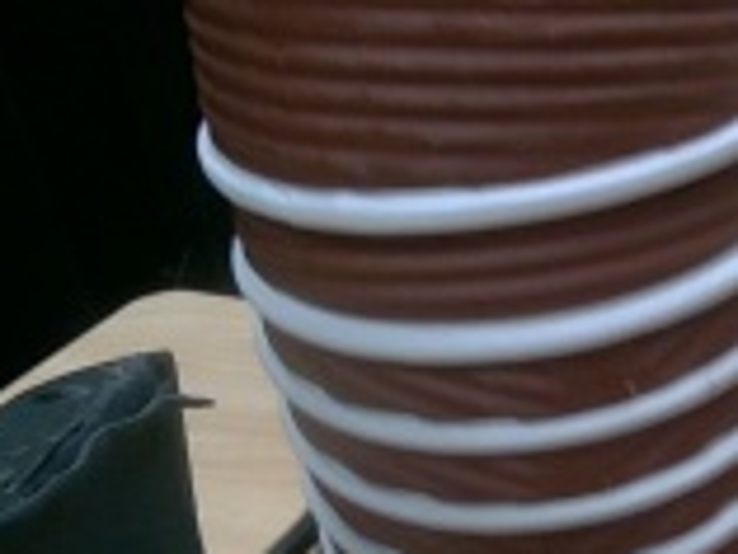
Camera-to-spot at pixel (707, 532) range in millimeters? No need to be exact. 140 millimetres
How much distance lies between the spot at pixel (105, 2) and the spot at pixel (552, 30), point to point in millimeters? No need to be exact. 1368 millimetres
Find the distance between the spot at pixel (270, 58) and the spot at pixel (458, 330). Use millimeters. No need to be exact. 38 millimetres
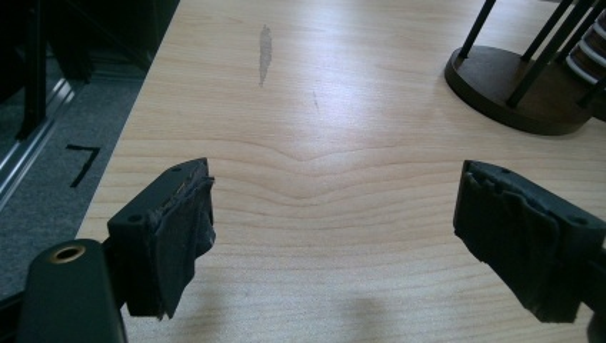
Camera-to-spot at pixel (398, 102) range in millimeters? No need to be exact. 216 millimetres
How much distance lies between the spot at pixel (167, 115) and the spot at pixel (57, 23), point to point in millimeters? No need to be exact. 1217 millimetres
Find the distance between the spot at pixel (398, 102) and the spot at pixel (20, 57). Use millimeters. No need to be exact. 1185 millimetres
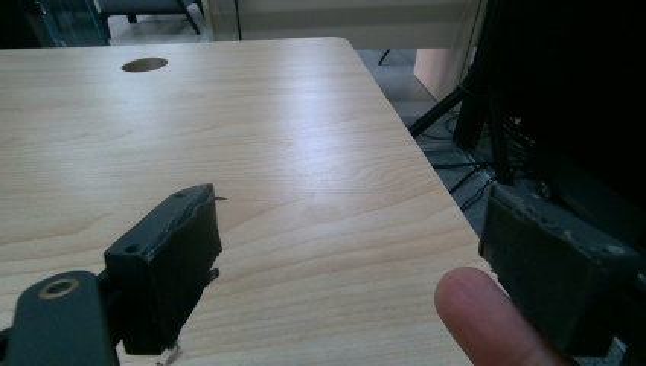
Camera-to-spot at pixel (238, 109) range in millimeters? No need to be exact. 287 millimetres
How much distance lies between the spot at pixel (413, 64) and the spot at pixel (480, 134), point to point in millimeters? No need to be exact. 1077 millimetres
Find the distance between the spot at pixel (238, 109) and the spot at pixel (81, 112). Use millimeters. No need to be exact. 136 millimetres
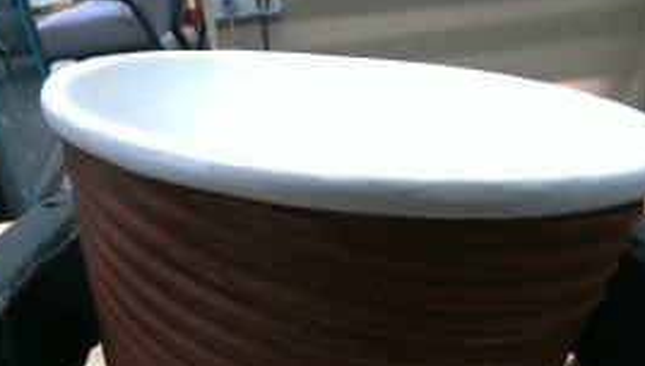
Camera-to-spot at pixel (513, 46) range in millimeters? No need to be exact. 1433 millimetres
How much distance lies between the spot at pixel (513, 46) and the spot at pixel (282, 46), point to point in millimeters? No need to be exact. 615 millimetres
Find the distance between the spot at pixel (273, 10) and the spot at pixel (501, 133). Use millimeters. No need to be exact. 1270 millimetres
